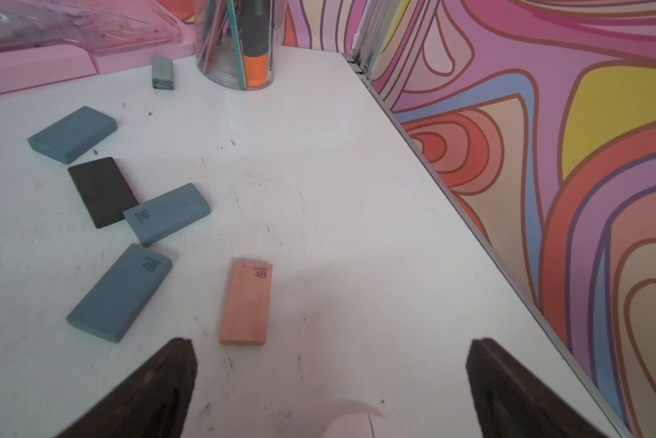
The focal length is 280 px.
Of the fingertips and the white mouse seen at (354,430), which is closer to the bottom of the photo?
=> The white mouse seen at (354,430).
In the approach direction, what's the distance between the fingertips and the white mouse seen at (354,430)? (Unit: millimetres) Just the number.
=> 22
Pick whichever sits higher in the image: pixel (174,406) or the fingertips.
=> The fingertips.
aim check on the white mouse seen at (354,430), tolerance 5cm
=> No.
